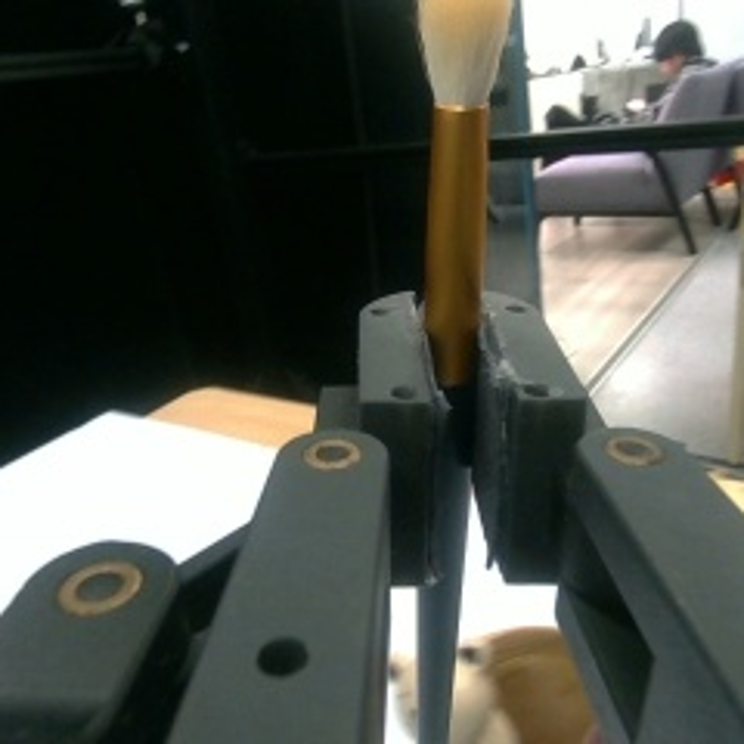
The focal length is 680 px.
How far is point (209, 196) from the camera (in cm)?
142.6
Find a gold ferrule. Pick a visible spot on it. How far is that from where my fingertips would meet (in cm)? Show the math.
Where the fingertips would meet: at (448, 423), depth ≈ 11.2 cm
Gold ferrule: at (457, 162), depth ≈ 9.8 cm
Forward = object depth - fingertip depth = 9.8 - 11.2 = -1.4 cm
Right of the fingertips ≈ 0.0 cm
Down from the fingertips ≈ -3.9 cm
Total distance = sqrt(forward^2 + right^2 + down^2) = sqrt((-1.4)^2 + 0.0^2 + (-3.9)^2) = 4.1 cm
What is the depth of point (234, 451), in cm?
52.7
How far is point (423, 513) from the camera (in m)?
0.09
